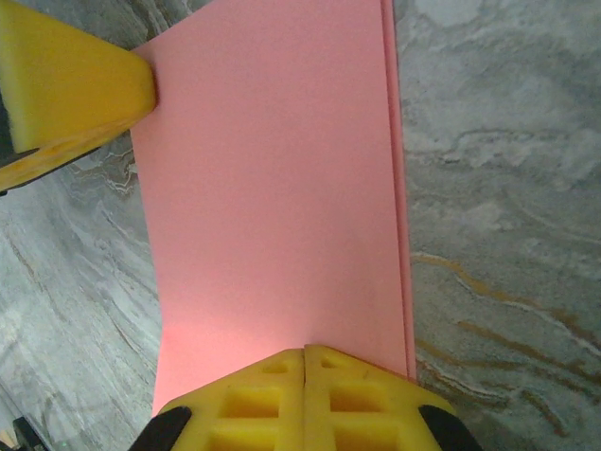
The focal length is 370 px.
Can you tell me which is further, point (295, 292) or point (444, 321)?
point (295, 292)

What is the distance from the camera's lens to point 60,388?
281mm

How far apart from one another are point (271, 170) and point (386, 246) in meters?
0.034

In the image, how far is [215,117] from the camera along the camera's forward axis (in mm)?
98

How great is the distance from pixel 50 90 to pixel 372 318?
3.68 inches

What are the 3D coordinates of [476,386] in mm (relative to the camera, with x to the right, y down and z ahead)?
(33, 30, 68)

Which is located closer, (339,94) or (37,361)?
(339,94)

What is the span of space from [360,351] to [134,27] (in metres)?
0.115

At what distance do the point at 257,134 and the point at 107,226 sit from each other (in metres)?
0.103

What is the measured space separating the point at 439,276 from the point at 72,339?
24.2cm

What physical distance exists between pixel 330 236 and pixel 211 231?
0.042m

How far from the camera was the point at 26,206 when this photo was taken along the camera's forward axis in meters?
0.233

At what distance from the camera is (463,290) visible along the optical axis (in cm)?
6.6

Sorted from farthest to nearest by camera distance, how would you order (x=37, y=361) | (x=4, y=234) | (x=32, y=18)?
(x=37, y=361) > (x=4, y=234) > (x=32, y=18)

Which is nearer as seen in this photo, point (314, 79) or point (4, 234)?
point (314, 79)

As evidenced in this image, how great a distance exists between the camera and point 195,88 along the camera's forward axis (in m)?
0.101

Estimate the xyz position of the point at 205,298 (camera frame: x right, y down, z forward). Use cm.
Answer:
(-3.0, 2.4, 11.9)

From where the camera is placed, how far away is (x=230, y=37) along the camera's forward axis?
0.089m

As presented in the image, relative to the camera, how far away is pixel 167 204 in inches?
4.75

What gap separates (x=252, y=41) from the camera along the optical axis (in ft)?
0.279

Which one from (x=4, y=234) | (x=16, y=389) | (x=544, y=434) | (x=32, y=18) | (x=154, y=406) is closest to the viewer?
(x=544, y=434)

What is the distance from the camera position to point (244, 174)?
95 mm

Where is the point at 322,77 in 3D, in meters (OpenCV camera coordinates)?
(0.004, -0.030, 0.075)
